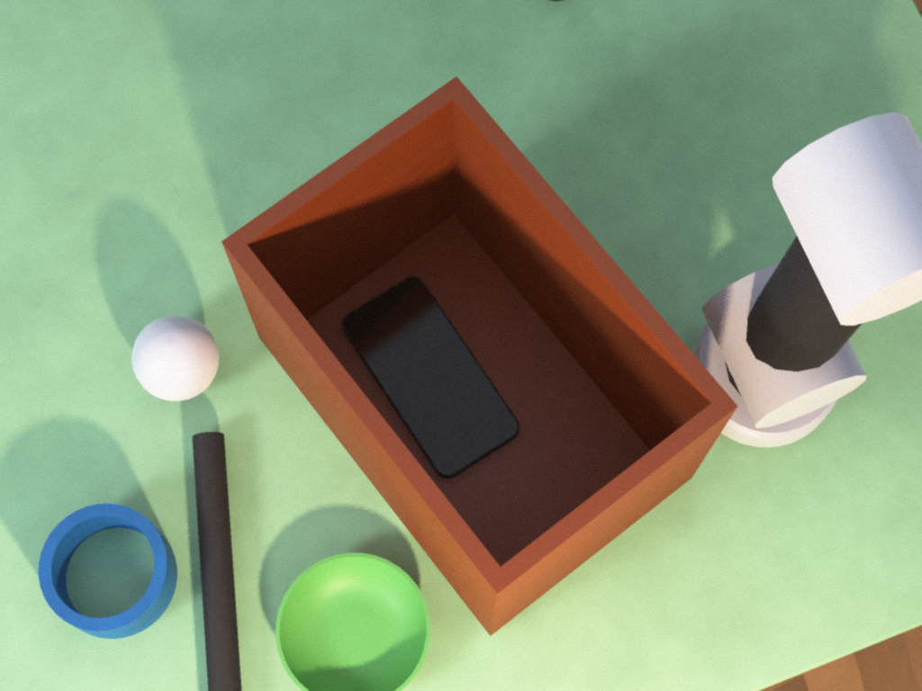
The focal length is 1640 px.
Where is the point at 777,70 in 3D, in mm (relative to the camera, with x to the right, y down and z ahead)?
(267, -232, 1381)

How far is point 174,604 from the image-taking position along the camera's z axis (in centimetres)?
125.0

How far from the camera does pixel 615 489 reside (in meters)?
1.052

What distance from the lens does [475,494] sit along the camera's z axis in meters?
1.272

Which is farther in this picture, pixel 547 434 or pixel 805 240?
pixel 547 434

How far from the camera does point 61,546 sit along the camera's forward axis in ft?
4.019

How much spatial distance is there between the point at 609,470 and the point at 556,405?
0.066 metres

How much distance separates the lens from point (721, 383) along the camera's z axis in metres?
1.265

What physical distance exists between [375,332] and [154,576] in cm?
25.8

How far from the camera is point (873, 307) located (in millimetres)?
975

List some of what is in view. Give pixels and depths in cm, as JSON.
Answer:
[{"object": "bowl", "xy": [353, 626], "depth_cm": 124.1}]

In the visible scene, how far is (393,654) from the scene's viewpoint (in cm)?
123.4

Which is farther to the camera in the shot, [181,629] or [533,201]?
[181,629]

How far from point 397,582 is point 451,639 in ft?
0.197

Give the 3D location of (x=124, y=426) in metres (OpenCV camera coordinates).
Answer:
(-0.265, 0.063, 1.290)

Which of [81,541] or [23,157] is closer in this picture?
[81,541]

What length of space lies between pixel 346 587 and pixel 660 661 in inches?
9.63

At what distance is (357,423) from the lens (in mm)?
1098
